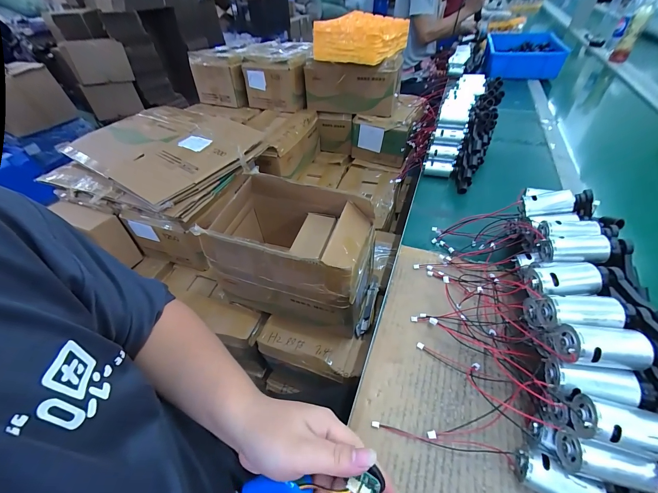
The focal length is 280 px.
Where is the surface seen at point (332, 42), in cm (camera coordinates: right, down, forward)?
(1.2, -68.9, 94.5)

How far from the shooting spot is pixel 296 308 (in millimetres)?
624

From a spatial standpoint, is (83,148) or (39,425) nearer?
(39,425)

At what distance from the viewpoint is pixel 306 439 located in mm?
231

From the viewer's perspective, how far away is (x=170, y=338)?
0.319 m

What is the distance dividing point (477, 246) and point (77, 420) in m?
0.545

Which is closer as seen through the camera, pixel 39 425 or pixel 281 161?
pixel 39 425

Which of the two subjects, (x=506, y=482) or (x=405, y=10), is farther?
(x=405, y=10)

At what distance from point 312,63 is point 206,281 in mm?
862

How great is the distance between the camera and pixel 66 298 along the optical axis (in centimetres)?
20.9

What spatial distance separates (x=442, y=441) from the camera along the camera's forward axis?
298 millimetres

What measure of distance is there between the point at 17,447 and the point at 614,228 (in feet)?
1.953

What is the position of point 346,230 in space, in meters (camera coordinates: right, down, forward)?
(0.038, -0.035, 0.607)

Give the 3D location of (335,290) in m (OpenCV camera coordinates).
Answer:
(0.012, 0.083, 0.523)

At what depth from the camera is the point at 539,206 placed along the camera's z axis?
0.417 meters

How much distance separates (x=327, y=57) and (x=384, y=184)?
0.490 m

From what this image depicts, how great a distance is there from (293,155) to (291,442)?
968 mm

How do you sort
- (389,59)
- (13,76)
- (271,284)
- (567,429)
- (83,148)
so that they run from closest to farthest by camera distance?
(567,429)
(271,284)
(83,148)
(389,59)
(13,76)

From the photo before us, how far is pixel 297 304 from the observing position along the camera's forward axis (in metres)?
0.605

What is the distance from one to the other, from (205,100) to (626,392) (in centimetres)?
152.0

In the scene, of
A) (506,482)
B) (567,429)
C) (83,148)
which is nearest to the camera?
(567,429)

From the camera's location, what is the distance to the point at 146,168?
0.742m

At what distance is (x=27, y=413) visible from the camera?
16.9 cm
